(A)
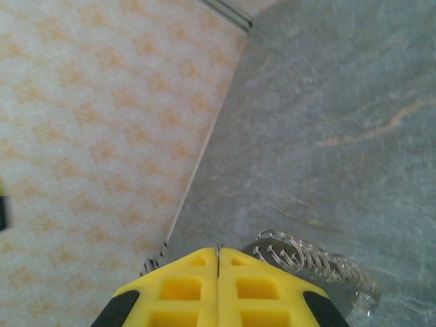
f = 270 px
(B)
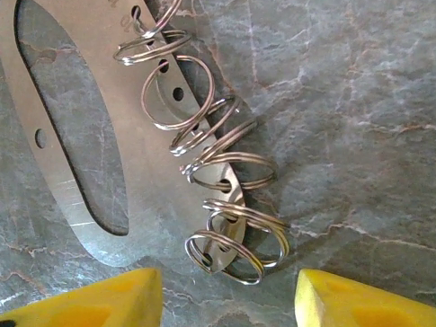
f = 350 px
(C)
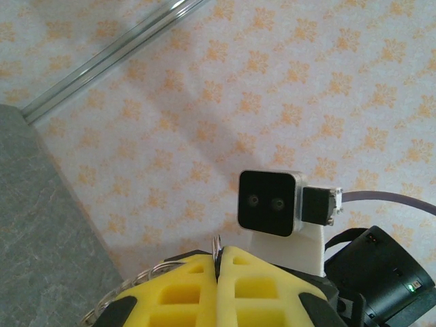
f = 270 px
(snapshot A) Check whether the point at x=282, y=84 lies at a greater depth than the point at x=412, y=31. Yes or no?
yes
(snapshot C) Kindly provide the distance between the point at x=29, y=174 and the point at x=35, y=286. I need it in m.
0.231
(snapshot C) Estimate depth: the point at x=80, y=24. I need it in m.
0.505
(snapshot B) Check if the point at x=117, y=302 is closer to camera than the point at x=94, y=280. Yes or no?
yes
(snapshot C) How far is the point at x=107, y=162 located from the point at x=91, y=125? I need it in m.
0.099
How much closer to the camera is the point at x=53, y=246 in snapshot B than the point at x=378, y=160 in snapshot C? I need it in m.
0.432
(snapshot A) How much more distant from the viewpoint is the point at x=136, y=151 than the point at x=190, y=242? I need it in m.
0.135
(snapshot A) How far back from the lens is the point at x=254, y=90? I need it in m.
0.546
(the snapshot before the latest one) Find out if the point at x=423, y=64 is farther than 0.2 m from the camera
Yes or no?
no
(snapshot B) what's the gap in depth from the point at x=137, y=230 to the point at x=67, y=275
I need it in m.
0.025
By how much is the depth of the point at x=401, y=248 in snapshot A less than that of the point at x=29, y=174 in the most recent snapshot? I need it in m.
0.315
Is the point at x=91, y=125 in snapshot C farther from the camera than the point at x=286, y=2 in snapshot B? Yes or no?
yes
